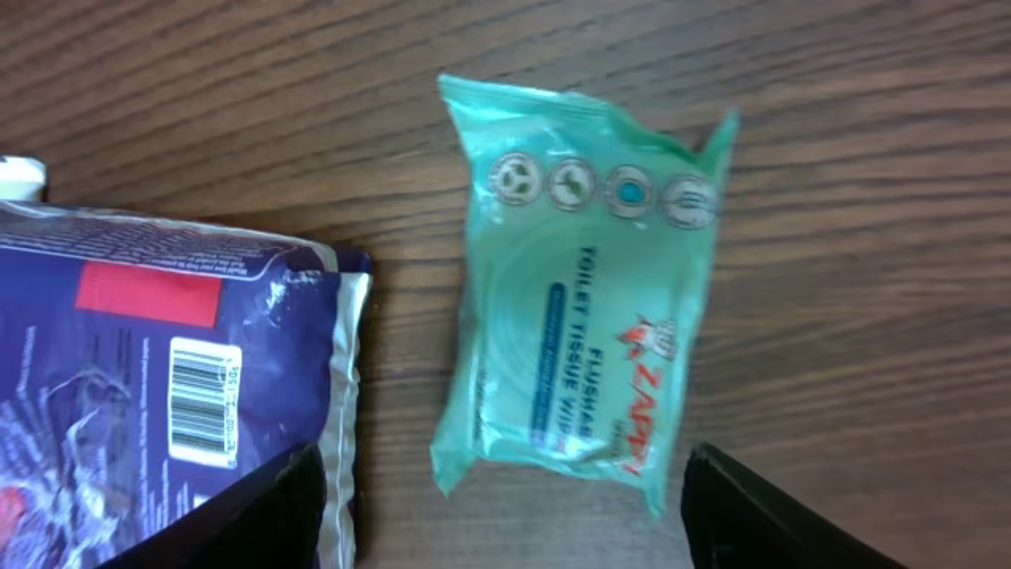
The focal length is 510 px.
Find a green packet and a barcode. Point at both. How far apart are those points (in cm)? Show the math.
Green packet: pixel (594, 214), depth ≈ 13.7 cm
Barcode: pixel (206, 362), depth ≈ 12.6 cm
Difference in the image plane ≈ 10.5 cm
Depth difference = 13.7 - 12.6 = 1.1 cm
Total distance = √(difference in the image plane² + depth difference²) = √(10.5² + 1.1²) = 10.6 cm
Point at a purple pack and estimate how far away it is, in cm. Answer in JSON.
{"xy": [180, 323], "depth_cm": 12.6}
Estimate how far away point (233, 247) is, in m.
0.136
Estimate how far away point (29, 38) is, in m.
0.180
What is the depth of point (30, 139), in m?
0.186
